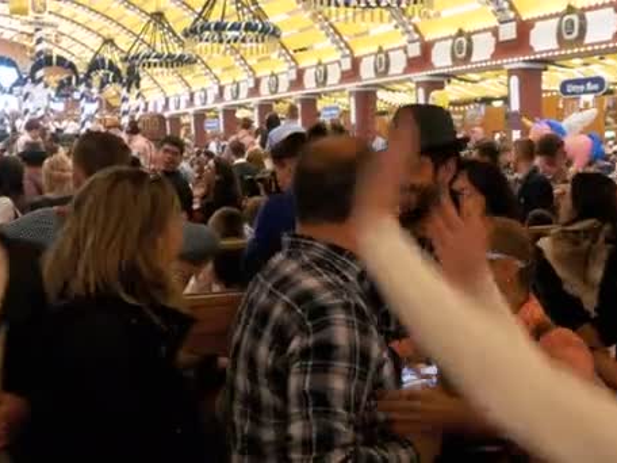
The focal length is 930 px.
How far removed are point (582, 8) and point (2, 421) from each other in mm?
15138

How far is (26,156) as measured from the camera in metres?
5.55

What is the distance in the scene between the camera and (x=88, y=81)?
20.1 meters

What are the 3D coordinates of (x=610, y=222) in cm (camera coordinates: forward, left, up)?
(343, -110, 3)

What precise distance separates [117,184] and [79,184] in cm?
164

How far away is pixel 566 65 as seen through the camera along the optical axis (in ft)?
65.2

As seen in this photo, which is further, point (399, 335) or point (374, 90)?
point (374, 90)

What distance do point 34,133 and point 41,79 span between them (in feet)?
29.2

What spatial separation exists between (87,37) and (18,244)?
129 feet

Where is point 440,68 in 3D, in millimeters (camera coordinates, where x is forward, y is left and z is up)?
(19634, -2763, 3419)

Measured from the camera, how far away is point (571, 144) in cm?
833

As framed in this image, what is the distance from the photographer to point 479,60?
18.3 meters

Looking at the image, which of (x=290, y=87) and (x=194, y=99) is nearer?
(x=290, y=87)

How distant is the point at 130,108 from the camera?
2221cm

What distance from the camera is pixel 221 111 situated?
109 feet

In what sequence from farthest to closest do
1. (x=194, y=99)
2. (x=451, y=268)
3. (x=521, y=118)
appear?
(x=194, y=99) → (x=521, y=118) → (x=451, y=268)

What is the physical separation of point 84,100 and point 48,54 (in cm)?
166

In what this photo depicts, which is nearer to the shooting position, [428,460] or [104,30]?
[428,460]

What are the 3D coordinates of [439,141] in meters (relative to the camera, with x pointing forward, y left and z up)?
(2.85, -0.40, 0.27)

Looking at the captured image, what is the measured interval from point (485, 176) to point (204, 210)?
309 centimetres

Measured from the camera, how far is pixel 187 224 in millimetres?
3921

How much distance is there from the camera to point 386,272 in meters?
0.89

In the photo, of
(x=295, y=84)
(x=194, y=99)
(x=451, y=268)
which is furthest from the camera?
(x=194, y=99)
